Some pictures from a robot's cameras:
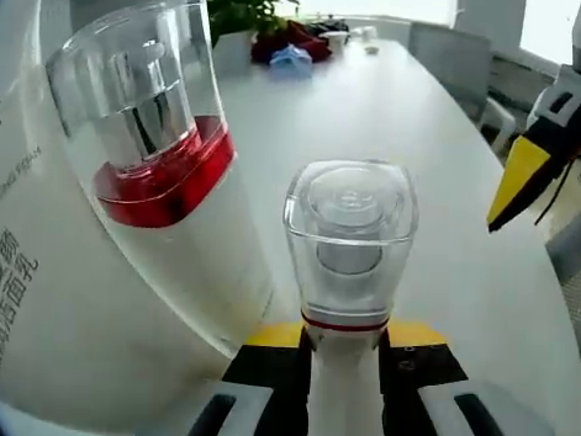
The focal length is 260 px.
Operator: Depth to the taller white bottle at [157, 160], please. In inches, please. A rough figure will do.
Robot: 2
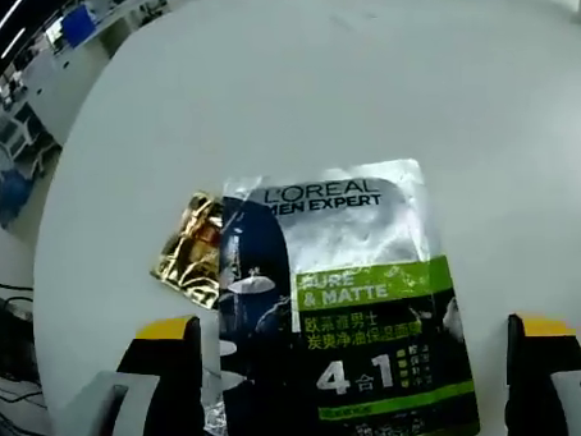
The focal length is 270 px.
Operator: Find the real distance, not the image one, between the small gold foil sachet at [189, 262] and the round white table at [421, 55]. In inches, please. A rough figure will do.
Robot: 10
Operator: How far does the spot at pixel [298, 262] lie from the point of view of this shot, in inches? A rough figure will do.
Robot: 5
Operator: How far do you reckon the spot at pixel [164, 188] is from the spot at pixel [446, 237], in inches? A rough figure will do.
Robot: 7
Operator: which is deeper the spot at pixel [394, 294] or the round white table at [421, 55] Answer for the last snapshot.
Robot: round white table at [421, 55]
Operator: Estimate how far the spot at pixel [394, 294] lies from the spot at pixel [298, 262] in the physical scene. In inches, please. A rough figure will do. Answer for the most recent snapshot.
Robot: 2
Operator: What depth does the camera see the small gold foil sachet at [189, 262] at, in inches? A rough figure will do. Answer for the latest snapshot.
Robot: 6
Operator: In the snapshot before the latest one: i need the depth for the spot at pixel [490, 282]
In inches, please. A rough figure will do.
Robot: 6
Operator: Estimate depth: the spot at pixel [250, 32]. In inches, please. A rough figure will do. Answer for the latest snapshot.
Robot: 12
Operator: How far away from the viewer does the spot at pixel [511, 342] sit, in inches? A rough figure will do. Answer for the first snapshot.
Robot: 4
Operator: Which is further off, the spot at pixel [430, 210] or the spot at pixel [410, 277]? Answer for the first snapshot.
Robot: spot at pixel [430, 210]
